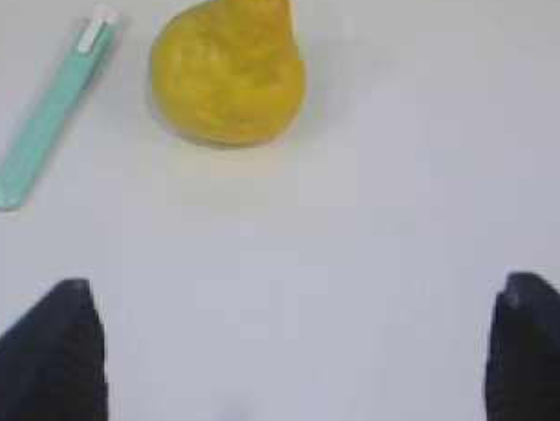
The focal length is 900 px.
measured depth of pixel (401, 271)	41 centimetres
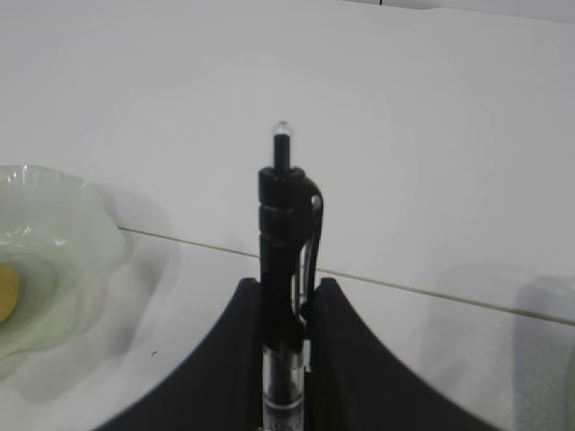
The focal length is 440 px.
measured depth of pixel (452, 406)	6 centimetres
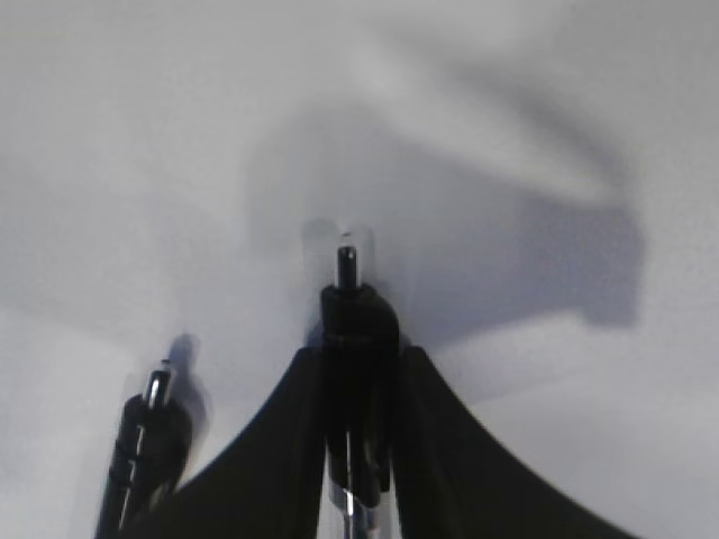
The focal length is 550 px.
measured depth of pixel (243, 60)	10 centimetres
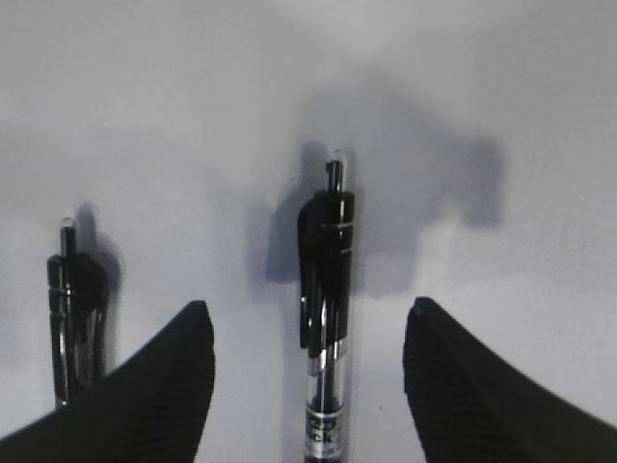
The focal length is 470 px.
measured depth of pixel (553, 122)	13 centimetres
